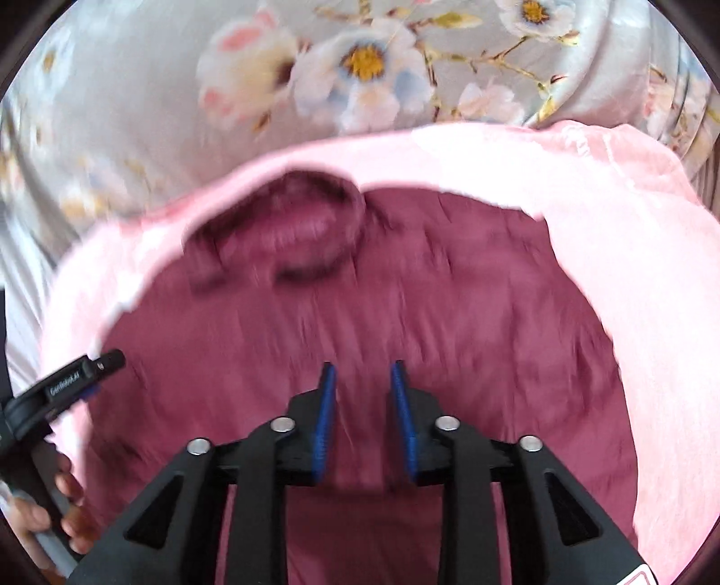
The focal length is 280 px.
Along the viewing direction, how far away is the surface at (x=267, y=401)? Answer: 16 cm
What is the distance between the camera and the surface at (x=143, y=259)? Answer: 41 cm
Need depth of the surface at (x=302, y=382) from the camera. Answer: 17 cm
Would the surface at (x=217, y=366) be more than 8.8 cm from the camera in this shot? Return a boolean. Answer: True
